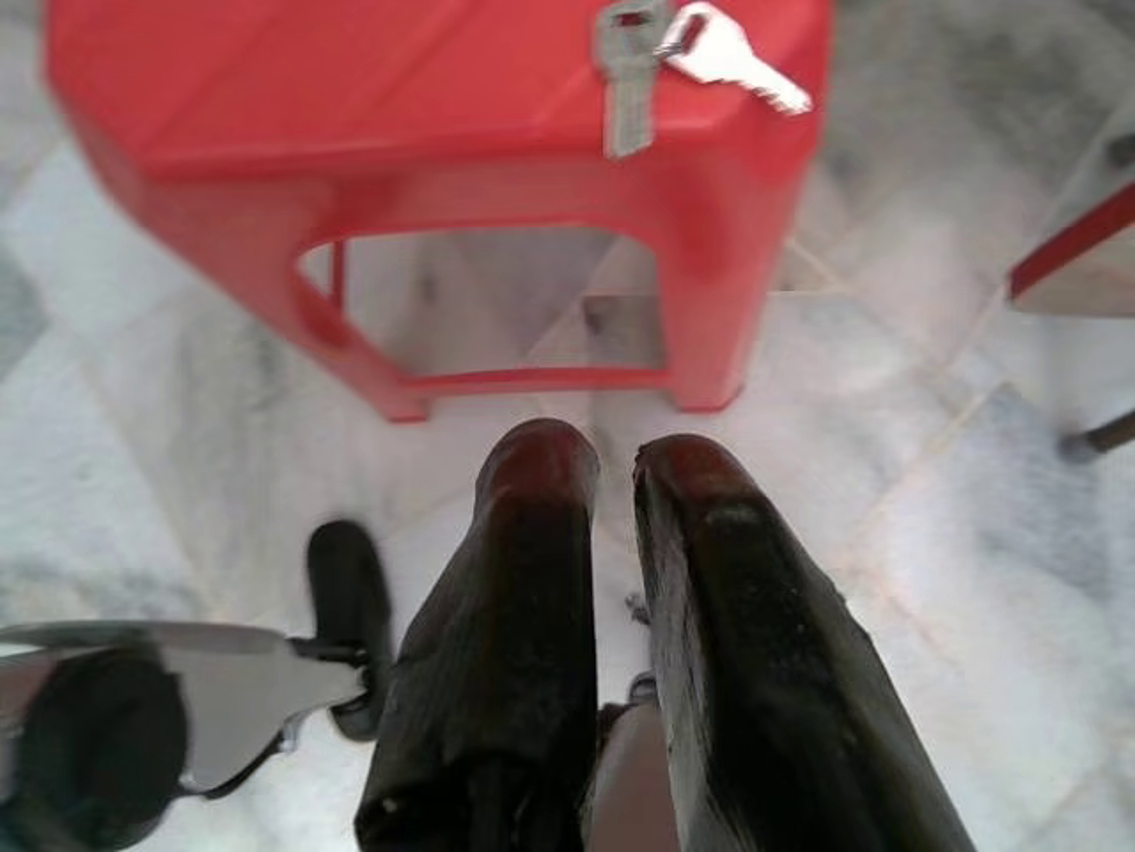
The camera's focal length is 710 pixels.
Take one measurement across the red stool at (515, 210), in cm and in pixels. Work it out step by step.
Physical span ≈ 24.2 cm
Opposite edges: (128, 210), (793, 210)
Span in pixels = 793 − 128 = 665 px
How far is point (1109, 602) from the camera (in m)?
0.57
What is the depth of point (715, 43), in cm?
20.5
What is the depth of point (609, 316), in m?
0.64
